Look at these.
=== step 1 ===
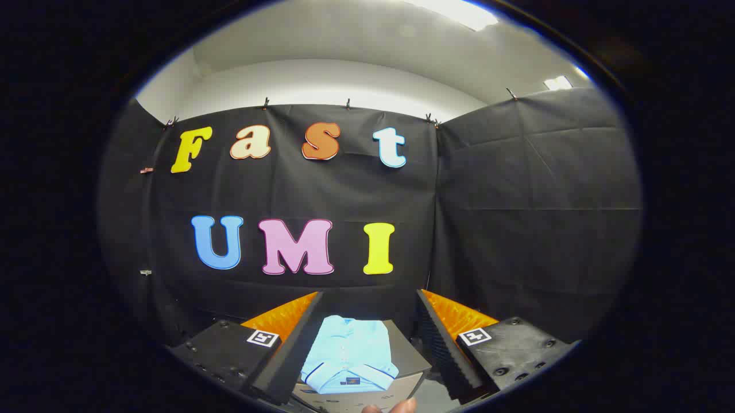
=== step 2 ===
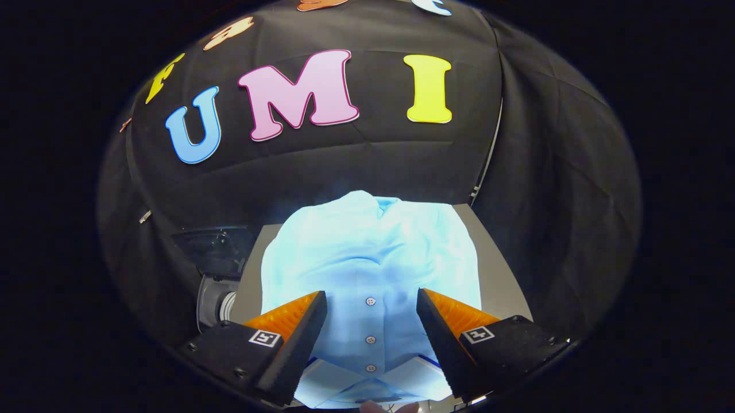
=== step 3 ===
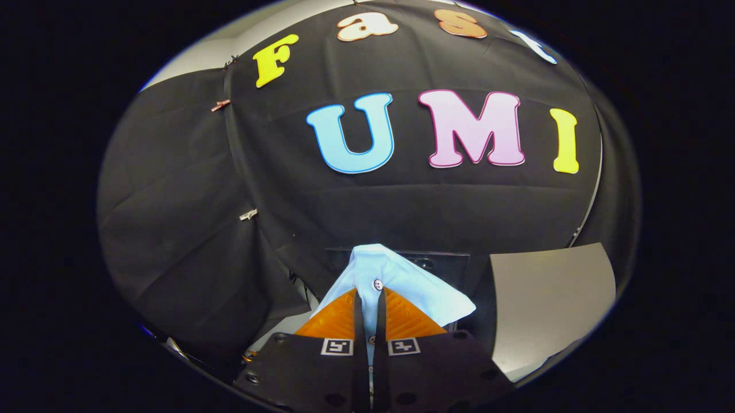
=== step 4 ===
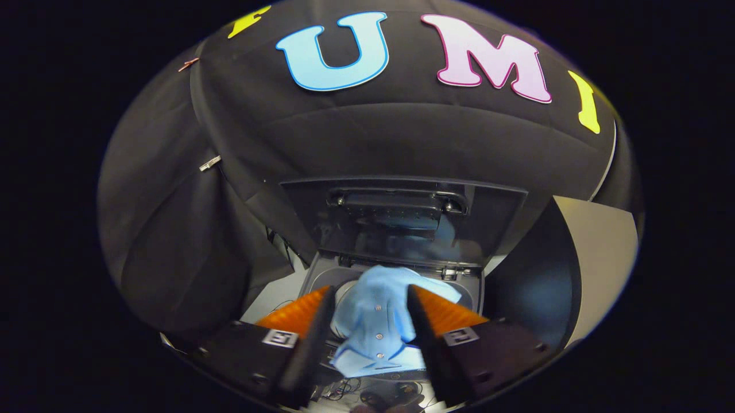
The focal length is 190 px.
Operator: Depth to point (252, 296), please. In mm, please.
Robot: Approximately 1016 mm.
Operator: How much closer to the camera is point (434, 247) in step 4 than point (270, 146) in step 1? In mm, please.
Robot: 512 mm.
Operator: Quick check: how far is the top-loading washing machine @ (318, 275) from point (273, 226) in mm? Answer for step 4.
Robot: Approximately 781 mm.
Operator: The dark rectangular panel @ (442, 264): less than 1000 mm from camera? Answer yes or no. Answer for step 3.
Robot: Yes.
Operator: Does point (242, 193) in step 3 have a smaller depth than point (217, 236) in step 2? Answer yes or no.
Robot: No.
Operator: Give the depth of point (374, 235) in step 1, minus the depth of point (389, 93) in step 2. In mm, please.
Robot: 485 mm.
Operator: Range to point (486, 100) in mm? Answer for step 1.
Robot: Approximately 1668 mm.
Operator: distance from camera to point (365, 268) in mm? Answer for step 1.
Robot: Approximately 896 mm.
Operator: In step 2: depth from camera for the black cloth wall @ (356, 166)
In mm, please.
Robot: Approximately 602 mm.
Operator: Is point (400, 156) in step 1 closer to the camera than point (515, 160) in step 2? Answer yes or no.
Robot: No.
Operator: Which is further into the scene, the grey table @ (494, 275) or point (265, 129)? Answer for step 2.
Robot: Point (265, 129).
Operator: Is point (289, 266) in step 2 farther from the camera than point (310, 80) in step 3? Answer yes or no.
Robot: No.
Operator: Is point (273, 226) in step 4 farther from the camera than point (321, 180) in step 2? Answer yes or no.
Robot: Yes.
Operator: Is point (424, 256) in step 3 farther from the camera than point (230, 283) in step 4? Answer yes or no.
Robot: No.
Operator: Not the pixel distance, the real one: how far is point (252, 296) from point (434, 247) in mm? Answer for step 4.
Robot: Approximately 1338 mm.
